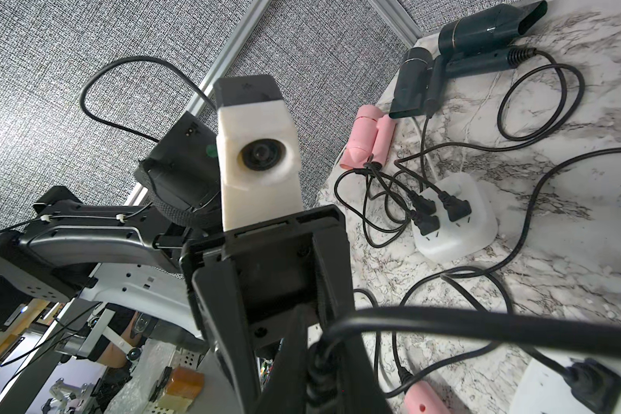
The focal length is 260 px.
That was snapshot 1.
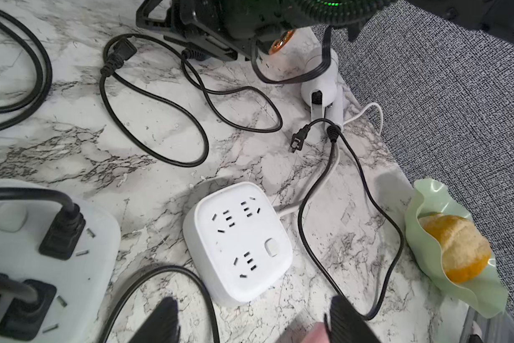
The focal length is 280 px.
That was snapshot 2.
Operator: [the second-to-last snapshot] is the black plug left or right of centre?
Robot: right
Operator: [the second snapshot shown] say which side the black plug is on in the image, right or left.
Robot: left
